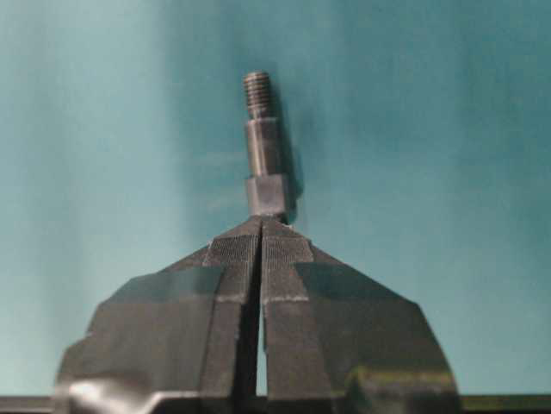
From this vantage point, how far off is the shaft at [262, 156] (meters)?
0.223 m.
How far does pixel [14, 149] sit from the shaft at [262, 156] (meters)?
0.105 m.
I'd like the distance from the camera to pixel [465, 44]. Answer in meters.
0.218 m.
